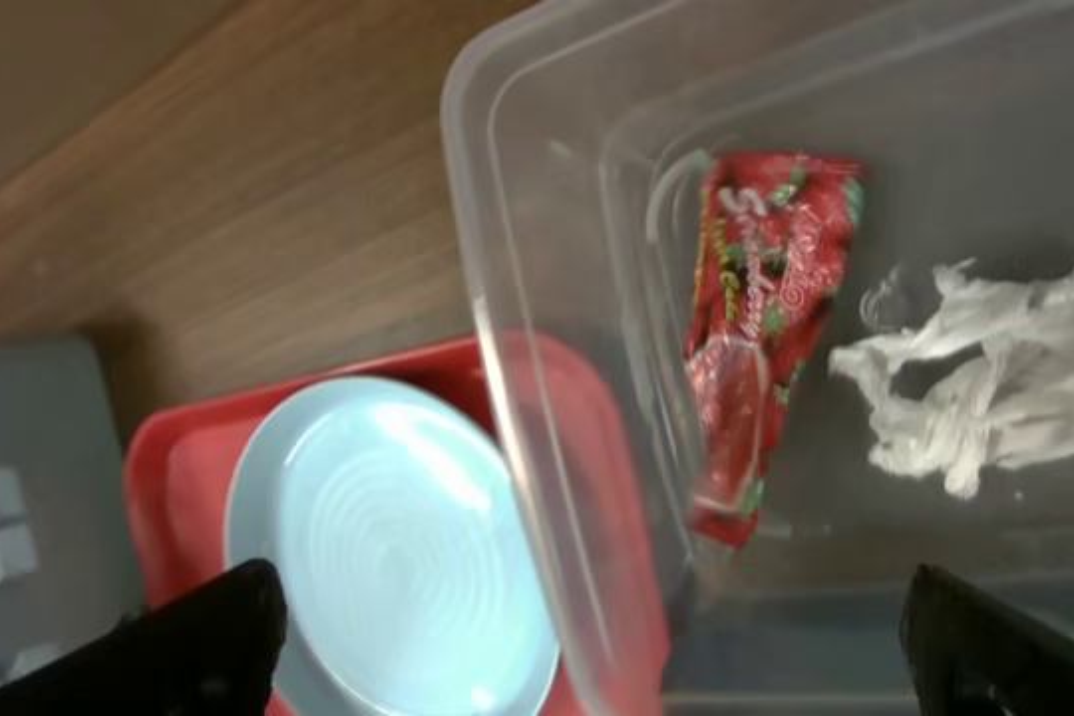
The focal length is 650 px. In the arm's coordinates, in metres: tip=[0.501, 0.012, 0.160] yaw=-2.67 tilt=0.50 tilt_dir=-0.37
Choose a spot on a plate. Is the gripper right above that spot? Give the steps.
Plate: pixel (370, 500)
Going straight down, the gripper lands at: (730, 432)
Error right in the image ~ -0.172 m
Error up in the image ~ -0.049 m
Image right, in the arm's axes = (cos(yaw), sin(yaw)) = (cos(-2.67), sin(-2.67)) = (-0.891, -0.454)
Image up, in the arm's axes = (-sin(yaw), cos(yaw)) = (0.454, -0.891)
Move = error right * image right + error up * image up = -0.172 * (-0.891, -0.454) + (-0.049) * (0.454, -0.891) = (0.131, 0.122) m
Target = tip + move = (0.501, 0.012) + (0.131, 0.122) = (0.632, 0.134) m
Distance to move = sqrt(0.131**2 + 0.122**2) = 0.179 m
Lined up (within 0.02 m)? 0.179 >= 0.02, so no
